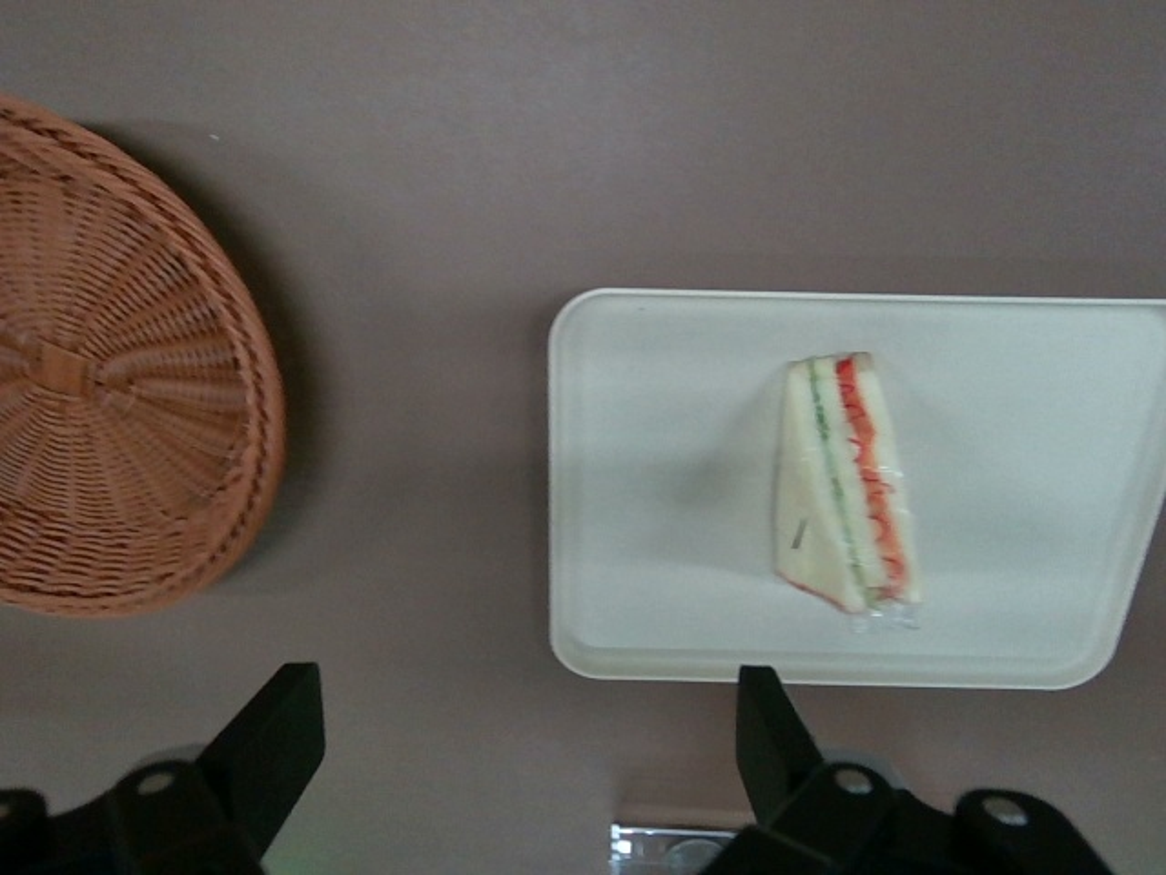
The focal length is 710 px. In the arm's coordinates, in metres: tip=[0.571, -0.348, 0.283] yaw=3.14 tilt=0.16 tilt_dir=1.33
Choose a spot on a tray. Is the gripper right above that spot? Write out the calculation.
Tray: pixel (656, 545)
Spot straight below the gripper: (582, 389)
Gap right in the picture ≈ 0.047 m
Gap up in the picture ≈ -0.106 m
Picture right, in the arm's axes = (cos(yaw), sin(yaw)) = (cos(3.14), sin(3.14)) = (-1.000, 0.002)
Picture up, in the arm's axes = (-sin(yaw), cos(yaw)) = (-0.002, -1.000)
Move = gap right × picture right + gap up × picture up = 0.047 × (-1.000, 0.002) + (-0.106) × (-0.002, -1.000) = (-0.047, 0.106) m
Goal = tip + move = (0.571, -0.348) + (-0.047, 0.106) = (0.524, -0.242) m
Length of the move = √((-0.047)² + 0.106²) = 0.116 m
Lined up (within 0.02 m)? 0.116 ≥ 0.02, so no
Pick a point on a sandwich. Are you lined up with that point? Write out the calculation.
Sandwich: pixel (848, 483)
Spot straight below the gripper: (582, 389)
Gap right in the picture ≈ 0.144 m
Gap up in the picture ≈ -0.038 m
Picture right, in the arm's axes = (cos(yaw), sin(yaw)) = (cos(3.14), sin(3.14)) = (-1.000, 0.002)
Picture up, in the arm's axes = (-sin(yaw), cos(yaw)) = (-0.002, -1.000)
Move = gap right × picture right + gap up × picture up = 0.144 × (-1.000, 0.002) + (-0.038) × (-0.002, -1.000) = (-0.144, 0.038) m
Goal = tip + move = (0.571, -0.348) + (-0.144, 0.038) = (0.427, -0.310) m
Length of the move = √((-0.144)² + 0.038²) = 0.149 m
Lined up (within 0.02 m)? 0.149 ≥ 0.02, so no
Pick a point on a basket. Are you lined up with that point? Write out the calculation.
Basket: pixel (110, 383)
Spot straight below the gripper: (582, 389)
Gap right in the picture ≈ -0.281 m
Gap up in the picture ≈ 0.008 m
Picture right, in the arm's axes = (cos(yaw), sin(yaw)) = (cos(3.14), sin(3.14)) = (-1.000, 0.002)
Picture up, in the arm's axes = (-sin(yaw), cos(yaw)) = (-0.002, -1.000)
Move = gap right × picture right + gap up × picture up = -0.281 × (-1.000, 0.002) + 0.008 × (-0.002, -1.000) = (0.281, -0.009) m
Goal = tip + move = (0.571, -0.348) + (0.281, -0.009) = (0.852, -0.357) m
Length of the move = √(0.281² + (-0.009)²) = 0.281 m
Lined up (within 0.02 m)? 0.281 ≥ 0.02, so no
